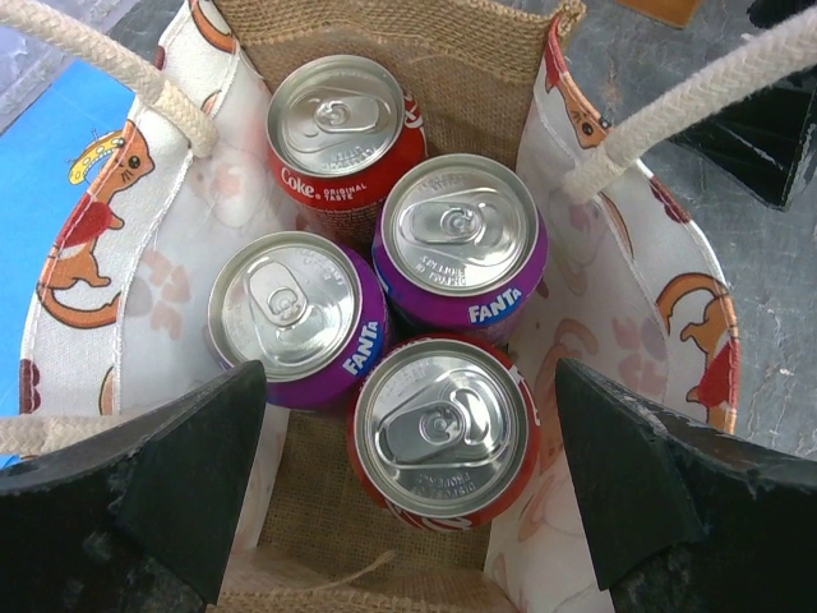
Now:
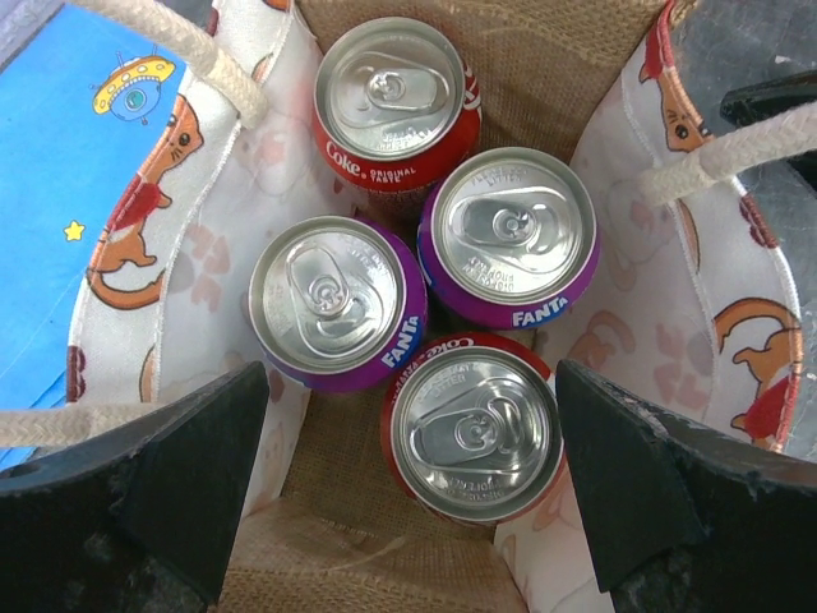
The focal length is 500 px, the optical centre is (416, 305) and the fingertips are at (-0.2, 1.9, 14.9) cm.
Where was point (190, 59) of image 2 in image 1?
[137, 87]
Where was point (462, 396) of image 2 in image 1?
[424, 391]
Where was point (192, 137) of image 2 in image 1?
[142, 160]
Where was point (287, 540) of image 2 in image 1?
[268, 570]
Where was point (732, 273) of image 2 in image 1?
[660, 254]
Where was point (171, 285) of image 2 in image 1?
[128, 309]
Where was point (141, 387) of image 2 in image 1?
[100, 406]
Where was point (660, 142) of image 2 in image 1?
[574, 143]
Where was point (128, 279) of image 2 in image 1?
[81, 298]
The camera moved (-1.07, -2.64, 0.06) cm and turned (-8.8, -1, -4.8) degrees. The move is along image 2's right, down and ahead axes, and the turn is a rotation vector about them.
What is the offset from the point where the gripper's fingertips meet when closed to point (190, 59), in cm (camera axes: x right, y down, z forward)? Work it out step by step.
In image 1: (137, 87)
Lens distortion: small
Without the rotation = (137, 87) rotated by (8.8, 1, 4.8) degrees = (148, -34)
Parallax in y = -34 - 59 = -93 px
Pixels from centre = -34 - 305 = -339 px
Depth = (focal length * move down - pixels from centre * move ahead) / parallax = (500 * (-2.64) - (-339) * 0.06) / (-93) = (-1320 - (-20.34)) / (-93) = -1299.66 / (-93) = 14.0 cm
Right of the camera = (x - centre x) * depth / focal length = (190 - 416) * 14.0 / 500 = -6.3 cm
Down from the camera = (y - centre y) * depth / focal length = (59 - 305) * 14.0 / 500 = -6.9 cm
Offset = (right, down, depth) - fingertips = (-6.3, -6.9, 14.0) - (-0.2, 1.9, 14.9) = (-6.1, -8.8, -0.9) cm
Between the fingers? no
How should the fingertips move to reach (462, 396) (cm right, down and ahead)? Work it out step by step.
In image 1: (424, 391)
Lens distortion: small
Without the rotation = (424, 391) rotated by (8.8, 1, 4.8) degrees = (429, 314)
Parallax in y = 314 - 396 = -82 px
Pixels from centre = 314 - 305 = 9 px
Depth = (focal length * move down - pixels from centre * move ahead) / parallax = (500 * (-2.64) - 9 * 0.06) / (-82) = (-1320 - 0.54) / (-82) = -1320.54 / (-82) = 16.1 cm
Right of the camera = (x - centre x) * depth / focal length = (462 - 416) * 16.1 / 500 = 1.5 cm
Down from the camera = (y - centre y) * depth / focal length = (396 - 305) * 16.1 / 500 = 2.9 cm
Offset = (right, down, depth) - fingertips = (1.5, 2.9, 16.1) - (-0.2, 1.9, 14.9) = (1.7, 1.0, 1.2) cm
Between the fingers? maybe
